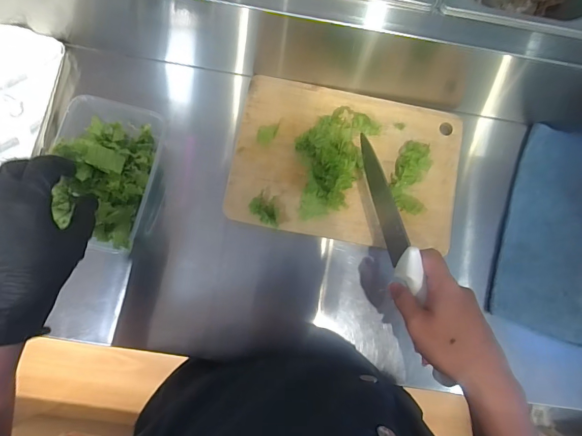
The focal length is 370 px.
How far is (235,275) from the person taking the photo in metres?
1.004

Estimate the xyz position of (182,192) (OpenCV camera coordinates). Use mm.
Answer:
(-273, -65, 930)

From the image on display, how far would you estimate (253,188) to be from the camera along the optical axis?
19.02 inches

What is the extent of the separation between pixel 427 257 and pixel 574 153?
1.083ft

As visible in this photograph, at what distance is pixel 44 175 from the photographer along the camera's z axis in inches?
12.25

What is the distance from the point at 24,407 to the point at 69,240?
1.197 m

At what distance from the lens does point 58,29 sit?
48.7 centimetres

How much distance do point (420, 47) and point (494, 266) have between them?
31.8cm

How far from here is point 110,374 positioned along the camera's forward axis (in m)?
1.209

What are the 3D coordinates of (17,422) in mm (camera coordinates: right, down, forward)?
(-859, 642, 1163)

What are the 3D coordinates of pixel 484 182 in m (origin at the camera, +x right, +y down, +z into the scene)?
(0.297, -0.054, 0.568)

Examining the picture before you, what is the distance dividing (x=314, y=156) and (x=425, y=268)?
0.198 meters

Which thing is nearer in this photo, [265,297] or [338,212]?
[338,212]

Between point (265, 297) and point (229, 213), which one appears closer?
point (229, 213)

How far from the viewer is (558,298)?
0.502 m

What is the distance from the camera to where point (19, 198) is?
300 millimetres

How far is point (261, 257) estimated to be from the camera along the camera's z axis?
0.999 meters

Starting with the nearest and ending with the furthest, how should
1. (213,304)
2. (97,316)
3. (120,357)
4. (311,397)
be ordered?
(311,397) < (97,316) < (213,304) < (120,357)

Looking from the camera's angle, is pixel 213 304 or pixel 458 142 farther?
pixel 213 304

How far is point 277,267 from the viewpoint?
1.000 metres

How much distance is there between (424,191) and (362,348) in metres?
0.224

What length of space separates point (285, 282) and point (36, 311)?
731mm

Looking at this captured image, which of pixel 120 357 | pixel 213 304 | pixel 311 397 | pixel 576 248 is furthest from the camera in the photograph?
pixel 120 357
